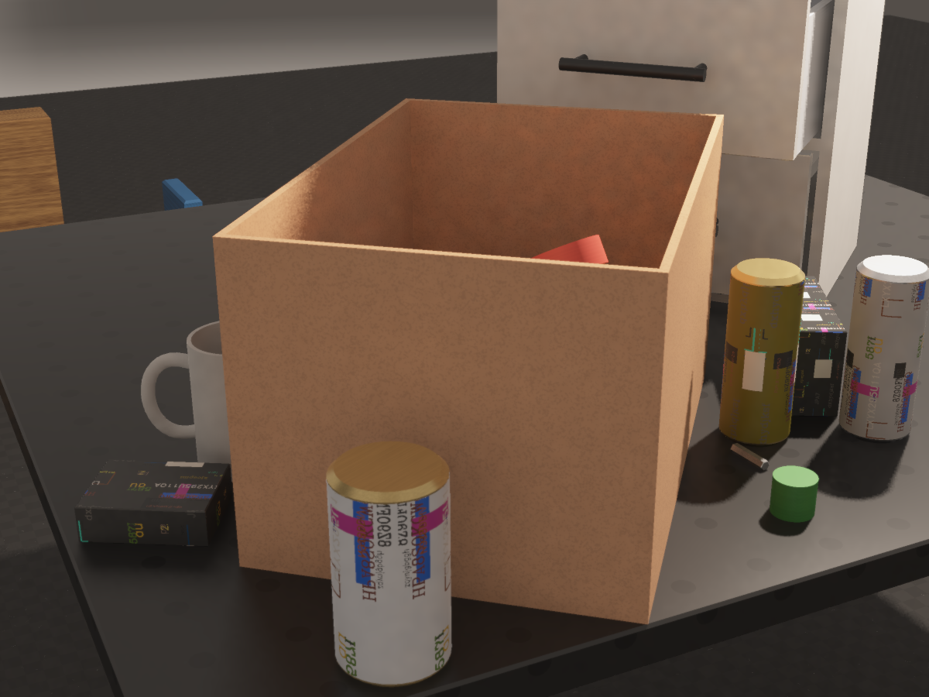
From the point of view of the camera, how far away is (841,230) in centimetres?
130.5

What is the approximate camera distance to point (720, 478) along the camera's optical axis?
947 mm

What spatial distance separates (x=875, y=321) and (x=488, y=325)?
0.363m

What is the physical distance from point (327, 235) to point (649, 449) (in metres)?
0.306

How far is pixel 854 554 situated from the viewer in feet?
2.794

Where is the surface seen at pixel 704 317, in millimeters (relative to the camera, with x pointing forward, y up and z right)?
(1030, 24, 187)

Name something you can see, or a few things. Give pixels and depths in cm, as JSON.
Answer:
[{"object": "cylinder", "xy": [793, 493], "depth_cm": 88.2}]

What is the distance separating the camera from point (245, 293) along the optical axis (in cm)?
76.6

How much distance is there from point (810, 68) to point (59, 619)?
1.271 metres

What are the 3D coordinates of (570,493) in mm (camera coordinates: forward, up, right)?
(762, -84, 61)

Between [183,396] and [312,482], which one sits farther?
[183,396]

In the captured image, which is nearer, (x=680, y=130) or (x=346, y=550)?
(x=346, y=550)

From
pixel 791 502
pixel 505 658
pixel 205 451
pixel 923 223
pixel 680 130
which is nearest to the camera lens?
pixel 505 658

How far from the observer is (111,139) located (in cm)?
438.5

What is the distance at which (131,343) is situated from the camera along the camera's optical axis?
1185mm

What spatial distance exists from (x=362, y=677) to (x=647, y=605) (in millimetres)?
174

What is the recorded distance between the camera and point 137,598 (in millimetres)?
810

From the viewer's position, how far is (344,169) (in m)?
0.950
